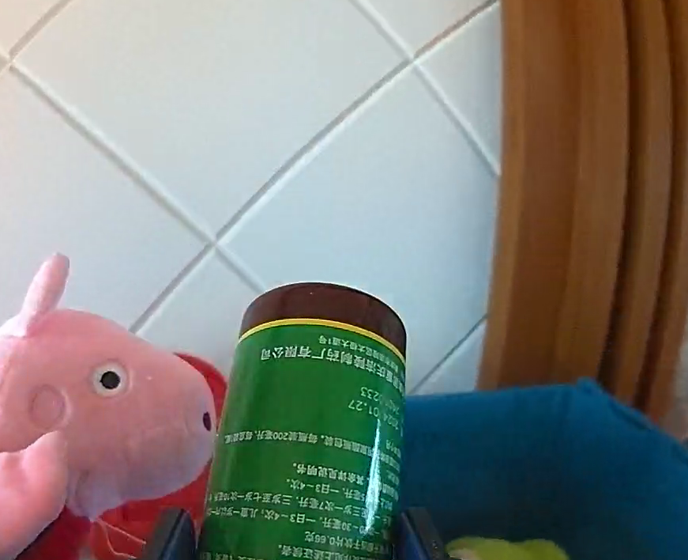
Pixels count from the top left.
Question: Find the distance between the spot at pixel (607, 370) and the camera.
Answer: 80.2 centimeters

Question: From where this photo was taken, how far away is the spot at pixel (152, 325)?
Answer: 65.2 centimeters

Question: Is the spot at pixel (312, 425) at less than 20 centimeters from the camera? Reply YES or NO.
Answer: YES

